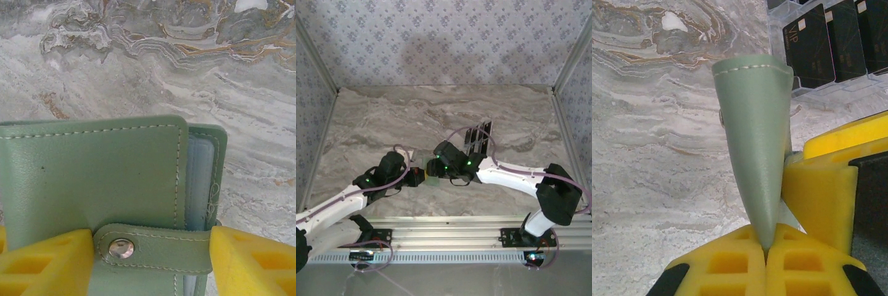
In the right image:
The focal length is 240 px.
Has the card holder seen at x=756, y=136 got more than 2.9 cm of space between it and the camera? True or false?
true
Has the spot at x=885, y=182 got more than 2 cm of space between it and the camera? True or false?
true
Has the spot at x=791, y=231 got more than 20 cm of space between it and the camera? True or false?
false
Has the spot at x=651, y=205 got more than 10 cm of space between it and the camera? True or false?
true
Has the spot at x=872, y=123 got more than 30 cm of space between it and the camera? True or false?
false
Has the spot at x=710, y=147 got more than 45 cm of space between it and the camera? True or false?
false
